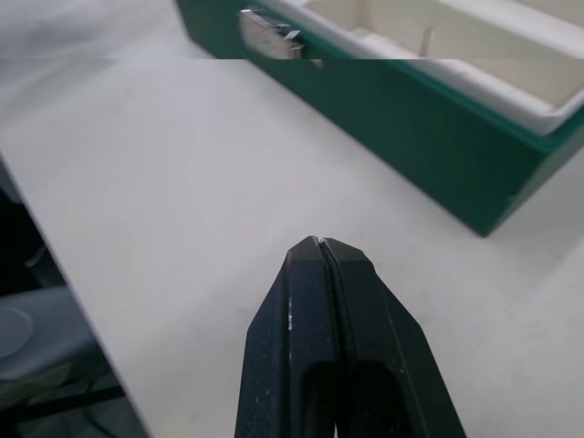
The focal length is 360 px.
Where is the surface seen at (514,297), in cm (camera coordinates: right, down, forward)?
(8.9, 3.2, 14.1)

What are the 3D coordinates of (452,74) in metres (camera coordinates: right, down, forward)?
(0.057, -0.051, 0.126)

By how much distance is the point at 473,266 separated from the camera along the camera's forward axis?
14.9 centimetres

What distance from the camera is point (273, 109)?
0.680 ft

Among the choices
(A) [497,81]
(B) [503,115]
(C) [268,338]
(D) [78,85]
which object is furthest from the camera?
(D) [78,85]

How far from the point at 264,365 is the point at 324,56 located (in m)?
0.145

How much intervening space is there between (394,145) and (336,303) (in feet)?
0.390

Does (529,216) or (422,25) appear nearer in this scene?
(529,216)

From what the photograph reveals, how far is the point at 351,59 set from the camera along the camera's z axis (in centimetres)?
15.4

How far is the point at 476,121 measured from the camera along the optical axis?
12.5 cm

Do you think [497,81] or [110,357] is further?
[497,81]

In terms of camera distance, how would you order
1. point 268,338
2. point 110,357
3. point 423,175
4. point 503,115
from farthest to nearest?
1. point 423,175
2. point 110,357
3. point 503,115
4. point 268,338

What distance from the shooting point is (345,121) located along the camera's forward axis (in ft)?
0.609

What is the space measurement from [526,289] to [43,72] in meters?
0.322

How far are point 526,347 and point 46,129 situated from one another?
27.7 cm

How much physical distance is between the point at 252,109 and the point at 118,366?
14.7cm

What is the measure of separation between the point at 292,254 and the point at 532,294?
0.381ft

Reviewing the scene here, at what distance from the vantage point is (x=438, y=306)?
0.467 feet

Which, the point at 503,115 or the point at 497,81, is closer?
the point at 503,115

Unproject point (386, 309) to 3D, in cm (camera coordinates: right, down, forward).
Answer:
(1.8, 1.7, 6.7)

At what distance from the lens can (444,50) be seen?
0.210 m

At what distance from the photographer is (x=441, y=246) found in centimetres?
15.6

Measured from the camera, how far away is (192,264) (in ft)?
0.537
